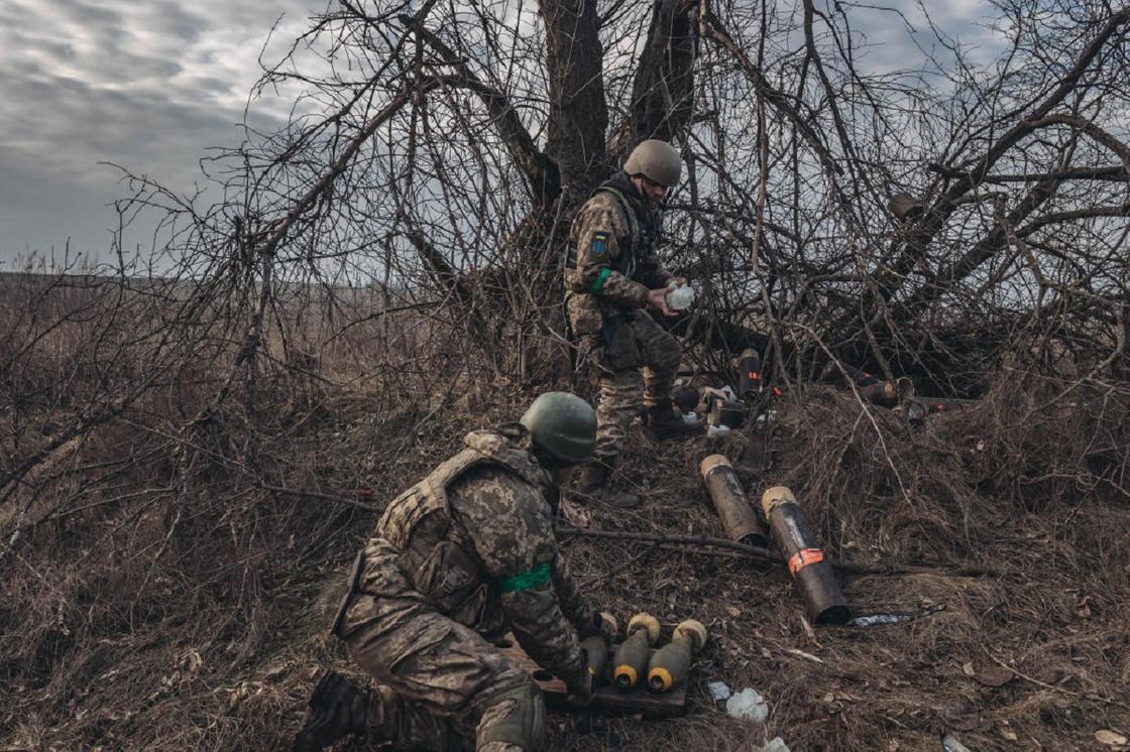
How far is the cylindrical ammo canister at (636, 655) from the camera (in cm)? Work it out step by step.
Edges: (647, 613), (622, 687)
True size: about 33.8 cm
Apparent size = sqrt((647 - 622)^2 + (687 - 613)^2) = 78 px
Focal length: about 840 px
Depth = focal length * true size / apparent size = 840 * 33.8 / 78 = 364.0 cm
